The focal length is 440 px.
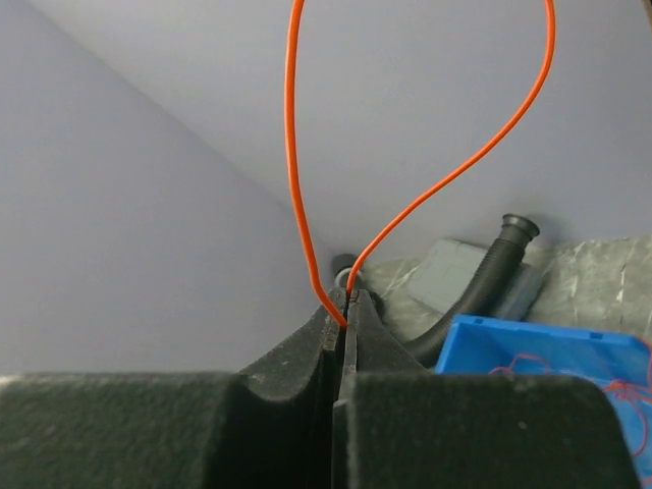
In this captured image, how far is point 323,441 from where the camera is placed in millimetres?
64

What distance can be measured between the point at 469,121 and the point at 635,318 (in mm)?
309

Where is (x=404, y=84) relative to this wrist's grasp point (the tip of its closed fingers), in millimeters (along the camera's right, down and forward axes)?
(86, -207, 363)

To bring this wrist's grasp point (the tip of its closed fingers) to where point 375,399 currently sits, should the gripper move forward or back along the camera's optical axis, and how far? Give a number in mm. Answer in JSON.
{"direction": "back", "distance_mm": 117}

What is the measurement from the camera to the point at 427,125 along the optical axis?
553mm

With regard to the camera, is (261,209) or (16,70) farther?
(261,209)

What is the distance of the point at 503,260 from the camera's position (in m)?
0.569

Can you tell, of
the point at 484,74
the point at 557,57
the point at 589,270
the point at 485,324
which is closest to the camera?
the point at 557,57

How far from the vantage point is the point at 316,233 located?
92.3cm

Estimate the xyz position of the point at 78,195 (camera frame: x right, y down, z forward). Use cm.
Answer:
(-34.9, -7.0, 65.7)

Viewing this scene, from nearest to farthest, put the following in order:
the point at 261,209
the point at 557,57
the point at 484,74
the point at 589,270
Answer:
the point at 557,57, the point at 484,74, the point at 589,270, the point at 261,209

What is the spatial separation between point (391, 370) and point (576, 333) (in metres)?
0.427

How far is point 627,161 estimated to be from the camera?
0.469 metres

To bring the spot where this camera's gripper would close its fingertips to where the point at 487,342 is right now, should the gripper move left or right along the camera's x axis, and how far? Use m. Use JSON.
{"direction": "right", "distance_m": 0.195}

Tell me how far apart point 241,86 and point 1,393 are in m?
0.652

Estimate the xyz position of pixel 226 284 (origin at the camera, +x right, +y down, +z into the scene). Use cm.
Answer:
(-17.1, 7.0, 78.8)

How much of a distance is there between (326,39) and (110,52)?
0.371m

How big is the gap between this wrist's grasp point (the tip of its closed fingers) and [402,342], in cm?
55.1

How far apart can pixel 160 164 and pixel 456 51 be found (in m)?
0.501

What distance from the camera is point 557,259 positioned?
61.5 centimetres

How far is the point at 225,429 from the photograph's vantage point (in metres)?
0.035

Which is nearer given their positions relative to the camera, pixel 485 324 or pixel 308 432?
pixel 308 432

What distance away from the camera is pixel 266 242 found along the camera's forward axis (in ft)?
2.791

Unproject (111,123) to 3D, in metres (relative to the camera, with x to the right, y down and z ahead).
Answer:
(-0.323, -0.183, 0.697)

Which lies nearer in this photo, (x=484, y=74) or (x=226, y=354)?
(x=484, y=74)

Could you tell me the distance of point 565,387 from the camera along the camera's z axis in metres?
0.031

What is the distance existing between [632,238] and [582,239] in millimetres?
65
